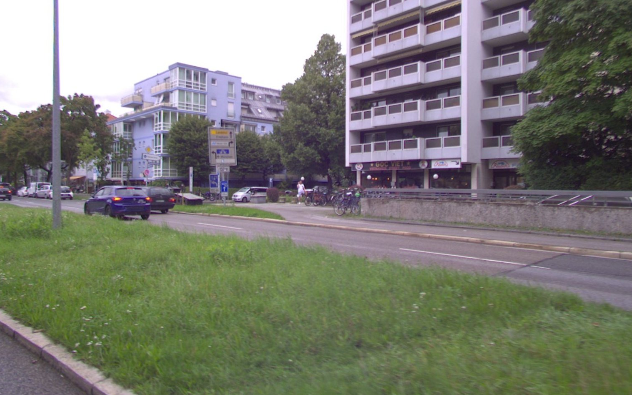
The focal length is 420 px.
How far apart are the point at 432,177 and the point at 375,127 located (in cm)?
592

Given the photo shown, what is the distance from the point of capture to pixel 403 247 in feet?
34.9

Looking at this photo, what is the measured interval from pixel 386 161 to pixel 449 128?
5.29 metres

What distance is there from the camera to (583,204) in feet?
47.1

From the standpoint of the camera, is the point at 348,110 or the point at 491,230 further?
the point at 348,110

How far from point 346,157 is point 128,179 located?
96.9ft

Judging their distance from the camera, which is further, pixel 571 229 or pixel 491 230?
pixel 491 230

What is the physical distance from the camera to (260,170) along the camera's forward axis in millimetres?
54225

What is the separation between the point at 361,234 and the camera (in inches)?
554

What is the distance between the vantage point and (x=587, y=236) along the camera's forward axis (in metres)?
11.7

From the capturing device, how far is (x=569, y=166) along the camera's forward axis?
20.2 metres

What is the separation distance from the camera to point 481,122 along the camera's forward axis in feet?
101

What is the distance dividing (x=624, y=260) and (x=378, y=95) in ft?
88.9

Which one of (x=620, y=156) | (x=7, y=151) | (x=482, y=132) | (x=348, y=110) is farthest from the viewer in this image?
(x=7, y=151)

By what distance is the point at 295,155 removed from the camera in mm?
43553

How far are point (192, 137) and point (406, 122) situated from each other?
26120 mm

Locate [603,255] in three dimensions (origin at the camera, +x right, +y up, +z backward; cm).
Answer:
(647, -126, -988)

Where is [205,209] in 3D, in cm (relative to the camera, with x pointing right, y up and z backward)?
(-714, -73, -2646)

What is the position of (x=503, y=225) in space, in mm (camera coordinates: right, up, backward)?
(5981, -854, -13789)

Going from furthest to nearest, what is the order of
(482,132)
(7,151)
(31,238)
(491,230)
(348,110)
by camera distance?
1. (7,151)
2. (348,110)
3. (482,132)
4. (491,230)
5. (31,238)

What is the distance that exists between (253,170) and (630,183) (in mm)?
41721

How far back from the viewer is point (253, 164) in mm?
54696

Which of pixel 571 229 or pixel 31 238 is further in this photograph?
pixel 571 229
